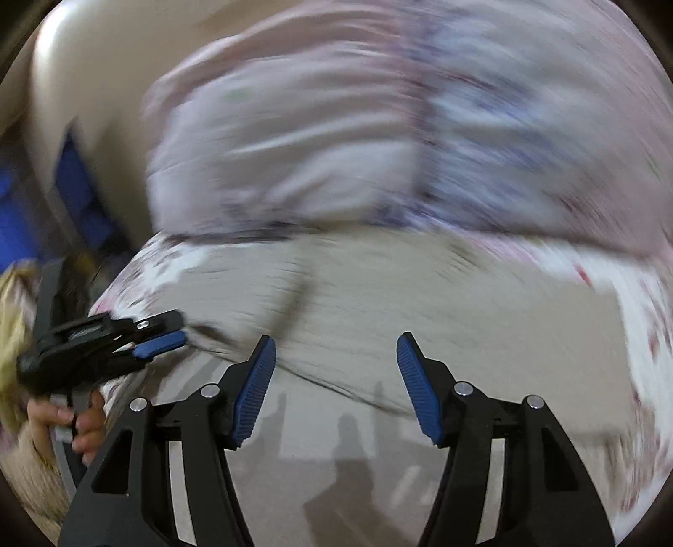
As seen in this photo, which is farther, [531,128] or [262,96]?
[262,96]

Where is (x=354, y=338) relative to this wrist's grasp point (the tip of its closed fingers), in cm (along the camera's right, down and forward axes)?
(1.4, 1.4, 7.1)

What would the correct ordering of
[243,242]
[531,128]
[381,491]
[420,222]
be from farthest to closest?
1. [243,242]
2. [420,222]
3. [531,128]
4. [381,491]

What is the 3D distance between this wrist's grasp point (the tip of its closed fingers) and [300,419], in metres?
0.073

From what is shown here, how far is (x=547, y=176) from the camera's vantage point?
184 mm

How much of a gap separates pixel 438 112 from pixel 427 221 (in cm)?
12.7

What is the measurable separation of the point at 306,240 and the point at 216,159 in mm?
157

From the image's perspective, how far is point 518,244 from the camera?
0.238 m

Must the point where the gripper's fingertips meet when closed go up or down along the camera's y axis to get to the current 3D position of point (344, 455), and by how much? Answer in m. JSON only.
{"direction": "down", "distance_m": 0.076}

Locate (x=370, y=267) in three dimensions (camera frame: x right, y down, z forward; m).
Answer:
(0.035, -0.007, 0.257)

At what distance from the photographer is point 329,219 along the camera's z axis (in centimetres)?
29.4

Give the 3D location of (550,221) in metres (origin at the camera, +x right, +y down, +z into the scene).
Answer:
(0.241, -0.059, 0.212)

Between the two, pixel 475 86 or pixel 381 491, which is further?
pixel 475 86

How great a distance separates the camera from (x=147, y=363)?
0.686 feet

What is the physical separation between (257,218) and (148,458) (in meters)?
0.318

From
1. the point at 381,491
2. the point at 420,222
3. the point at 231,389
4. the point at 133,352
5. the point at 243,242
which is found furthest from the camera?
the point at 243,242

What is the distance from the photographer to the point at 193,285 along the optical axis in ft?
1.004

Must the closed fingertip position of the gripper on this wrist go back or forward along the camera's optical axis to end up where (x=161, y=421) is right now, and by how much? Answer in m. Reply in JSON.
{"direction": "back", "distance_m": 0.070}

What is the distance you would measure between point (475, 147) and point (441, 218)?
0.095m

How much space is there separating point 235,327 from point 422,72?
0.340 metres

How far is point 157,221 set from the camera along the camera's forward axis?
416 mm

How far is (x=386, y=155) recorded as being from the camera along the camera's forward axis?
254 millimetres

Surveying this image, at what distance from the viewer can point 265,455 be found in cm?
13.9

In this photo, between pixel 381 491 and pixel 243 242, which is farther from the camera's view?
pixel 243 242

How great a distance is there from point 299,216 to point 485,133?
23.1cm

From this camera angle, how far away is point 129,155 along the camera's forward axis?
548 millimetres

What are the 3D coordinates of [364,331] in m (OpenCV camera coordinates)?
(0.023, 0.046, 0.203)
